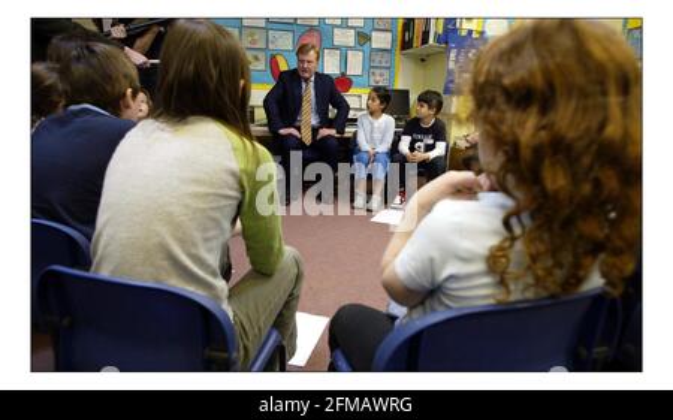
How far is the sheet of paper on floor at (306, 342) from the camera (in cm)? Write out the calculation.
Endpoints: (313, 314), (303, 367)
Actual span ≈ 17.7 cm
Span in pixels = √((313 − 303)² + (367 − 314)²) = 54 px
Focal length ≈ 420 px
Depth = focal length × actual span / span in pixels = 420 × 17.7 / 54 = 137.7 cm
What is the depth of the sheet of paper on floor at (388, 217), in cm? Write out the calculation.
Endpoints: (372, 216), (400, 220)
Actual span ≈ 19.0 cm
Span in pixels = √((400 − 372)² + (220 − 216)²) = 28 px
Depth = focal length × actual span / span in pixels = 420 × 19.0 / 28 = 285.0 cm
